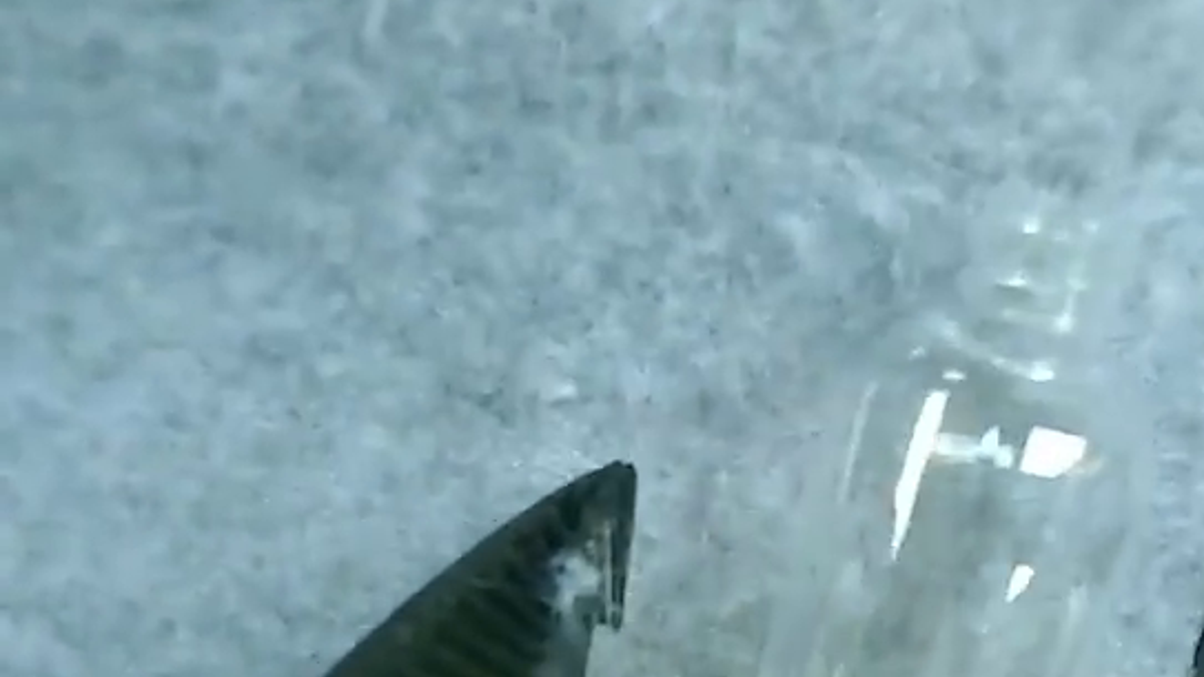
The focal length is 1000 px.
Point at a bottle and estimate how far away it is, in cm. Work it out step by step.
Pixel: (963, 551)
Edge pixels: (805, 486), (1109, 584)
Size in pixels = sqrt((1109 - 805)^2 + (584 - 486)^2) = 319 px
True size ≈ 5.0 cm
Distance = focal length * true size / size in pixels = 1000 * 5.0 / 319 = 15.7 cm
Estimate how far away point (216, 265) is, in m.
0.136
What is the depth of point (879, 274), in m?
0.139
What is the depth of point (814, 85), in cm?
13.0
